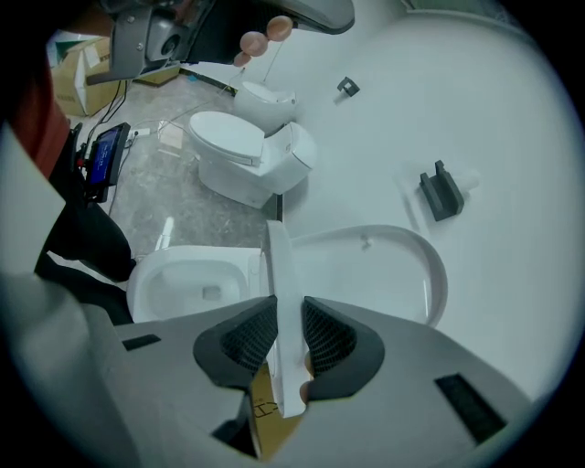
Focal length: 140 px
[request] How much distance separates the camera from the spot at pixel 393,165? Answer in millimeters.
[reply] About 487 millimeters.
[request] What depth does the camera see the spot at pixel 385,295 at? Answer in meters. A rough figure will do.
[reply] I'd say 0.28 meters.
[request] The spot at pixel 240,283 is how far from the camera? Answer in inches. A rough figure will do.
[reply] The depth is 20 inches.
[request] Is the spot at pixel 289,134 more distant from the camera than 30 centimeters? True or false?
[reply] true
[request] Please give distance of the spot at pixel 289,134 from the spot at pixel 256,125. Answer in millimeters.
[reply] Somewhere around 888 millimeters.
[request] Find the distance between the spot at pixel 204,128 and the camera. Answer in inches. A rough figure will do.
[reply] 20 inches or so.
